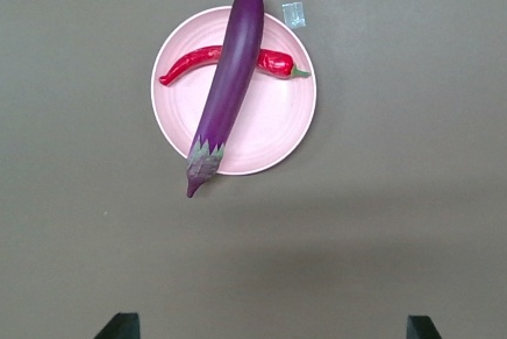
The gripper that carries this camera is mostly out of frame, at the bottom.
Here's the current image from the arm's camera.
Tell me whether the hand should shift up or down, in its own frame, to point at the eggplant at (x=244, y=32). up
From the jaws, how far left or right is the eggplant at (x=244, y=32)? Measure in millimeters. 54 to the left
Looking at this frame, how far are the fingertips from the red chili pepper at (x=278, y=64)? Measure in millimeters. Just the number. 400
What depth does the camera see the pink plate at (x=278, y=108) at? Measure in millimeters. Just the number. 550
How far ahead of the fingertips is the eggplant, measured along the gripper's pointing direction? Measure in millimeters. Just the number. 342
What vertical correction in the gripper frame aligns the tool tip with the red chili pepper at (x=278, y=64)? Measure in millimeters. 134 up
